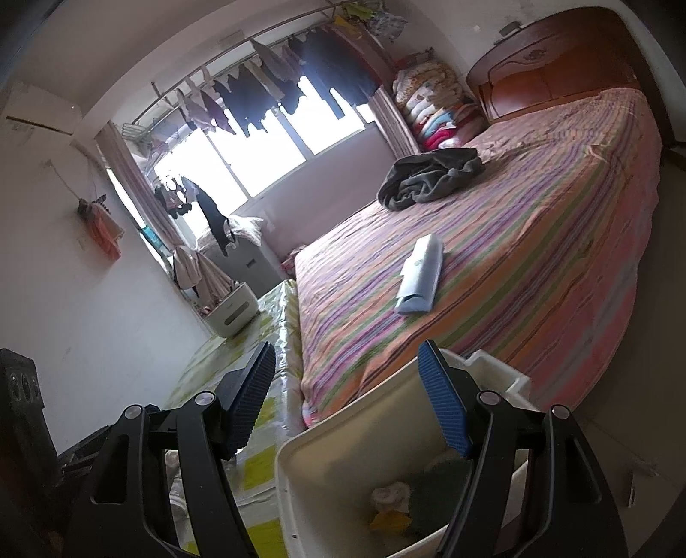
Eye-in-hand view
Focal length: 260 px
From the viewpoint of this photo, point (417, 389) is 24.8 cm away.
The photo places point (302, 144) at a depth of 252.8 cm.
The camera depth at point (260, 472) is 23.5 cm.
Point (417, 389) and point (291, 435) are 16.5 cm apart.
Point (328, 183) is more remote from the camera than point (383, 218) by 169.8 cm.
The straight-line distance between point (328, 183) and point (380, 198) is 180.5 cm.
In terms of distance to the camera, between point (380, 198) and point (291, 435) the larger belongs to point (380, 198).
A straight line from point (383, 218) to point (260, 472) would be 87.9 cm long.
